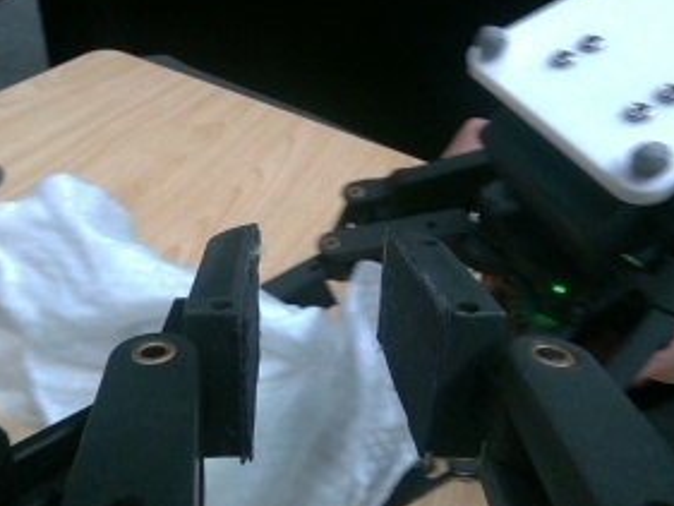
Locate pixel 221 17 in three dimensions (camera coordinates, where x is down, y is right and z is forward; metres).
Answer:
(-0.356, -0.175, 0.771)

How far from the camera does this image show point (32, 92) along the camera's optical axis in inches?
17.60

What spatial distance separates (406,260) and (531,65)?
0.068 metres

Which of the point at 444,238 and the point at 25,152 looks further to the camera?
the point at 25,152

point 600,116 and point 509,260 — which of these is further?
point 509,260

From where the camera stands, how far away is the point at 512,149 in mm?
156

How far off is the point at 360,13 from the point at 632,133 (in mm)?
609

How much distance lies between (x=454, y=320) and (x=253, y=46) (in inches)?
30.56

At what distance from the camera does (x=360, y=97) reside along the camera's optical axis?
72.0 centimetres

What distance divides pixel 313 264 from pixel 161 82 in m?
0.404

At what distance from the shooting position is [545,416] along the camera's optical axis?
0.195 feet

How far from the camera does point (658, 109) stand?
115mm

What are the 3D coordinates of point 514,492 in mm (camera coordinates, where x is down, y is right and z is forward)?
(30, 22, 68)

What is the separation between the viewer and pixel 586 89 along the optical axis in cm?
12.3

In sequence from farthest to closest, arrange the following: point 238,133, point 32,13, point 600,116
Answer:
point 32,13 > point 238,133 > point 600,116

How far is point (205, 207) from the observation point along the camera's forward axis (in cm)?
37.9

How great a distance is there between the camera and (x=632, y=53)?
12.4 centimetres
